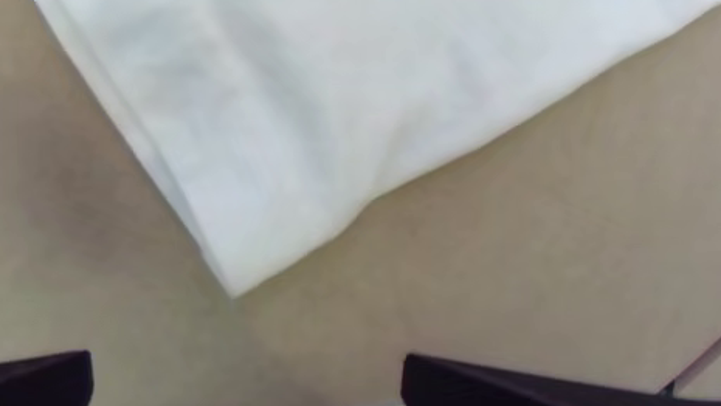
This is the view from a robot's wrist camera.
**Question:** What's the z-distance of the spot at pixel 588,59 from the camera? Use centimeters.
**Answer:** 16.7 cm.

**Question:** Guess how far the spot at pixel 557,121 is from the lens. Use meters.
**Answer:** 0.172 m.

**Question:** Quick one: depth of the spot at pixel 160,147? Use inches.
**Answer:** 5.0 in.

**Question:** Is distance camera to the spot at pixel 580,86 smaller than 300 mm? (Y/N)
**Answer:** Y.

